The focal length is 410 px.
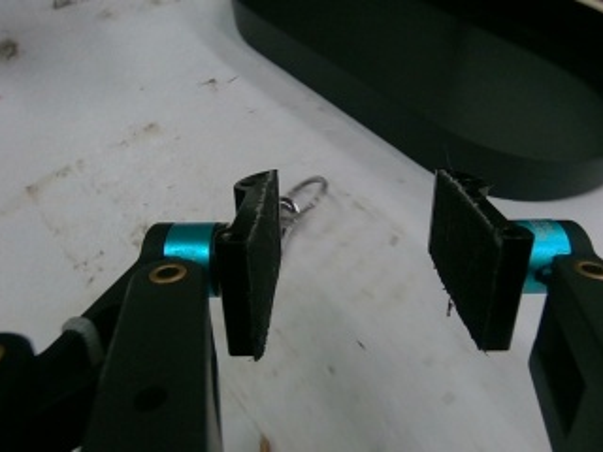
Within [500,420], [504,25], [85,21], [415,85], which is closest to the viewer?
[500,420]

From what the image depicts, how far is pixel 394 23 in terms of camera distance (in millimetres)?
292

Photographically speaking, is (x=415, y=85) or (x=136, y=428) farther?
(x=415, y=85)

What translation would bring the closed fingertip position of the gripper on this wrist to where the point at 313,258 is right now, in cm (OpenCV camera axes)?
(-0.9, 0.8, 7.3)

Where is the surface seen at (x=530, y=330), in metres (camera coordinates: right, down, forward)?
(0.092, 0.042, 0.159)

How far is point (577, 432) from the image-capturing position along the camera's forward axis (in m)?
0.061

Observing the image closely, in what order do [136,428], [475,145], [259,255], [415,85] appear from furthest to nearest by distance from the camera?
[415,85] > [475,145] > [259,255] > [136,428]

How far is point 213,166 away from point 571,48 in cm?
23.9

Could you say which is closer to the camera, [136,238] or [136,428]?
[136,428]

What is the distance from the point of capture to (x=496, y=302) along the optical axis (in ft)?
0.266

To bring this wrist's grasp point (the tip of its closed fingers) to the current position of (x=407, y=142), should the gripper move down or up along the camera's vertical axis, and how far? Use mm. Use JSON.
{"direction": "up", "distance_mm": 51}

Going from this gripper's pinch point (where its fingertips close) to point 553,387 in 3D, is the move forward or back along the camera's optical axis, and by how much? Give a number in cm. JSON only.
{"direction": "back", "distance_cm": 4.0}

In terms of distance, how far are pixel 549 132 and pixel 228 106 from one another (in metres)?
0.185

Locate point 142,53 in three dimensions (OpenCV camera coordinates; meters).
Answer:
(-0.110, -0.120, 0.289)

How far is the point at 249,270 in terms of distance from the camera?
0.260 feet

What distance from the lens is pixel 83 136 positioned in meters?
0.242

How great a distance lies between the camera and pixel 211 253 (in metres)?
0.084

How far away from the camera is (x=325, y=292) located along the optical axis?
0.175 m

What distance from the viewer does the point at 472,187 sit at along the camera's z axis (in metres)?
0.098

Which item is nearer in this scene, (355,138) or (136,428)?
(136,428)

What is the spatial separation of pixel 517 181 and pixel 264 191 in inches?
5.56

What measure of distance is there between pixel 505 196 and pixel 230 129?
0.153 metres

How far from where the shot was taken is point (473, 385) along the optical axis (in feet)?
0.491

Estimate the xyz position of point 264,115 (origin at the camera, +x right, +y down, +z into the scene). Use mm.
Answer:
(-21, -65, 244)

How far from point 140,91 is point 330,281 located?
181 millimetres

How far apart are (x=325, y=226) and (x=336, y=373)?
6.8 cm

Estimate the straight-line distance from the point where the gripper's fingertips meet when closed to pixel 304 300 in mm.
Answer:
68
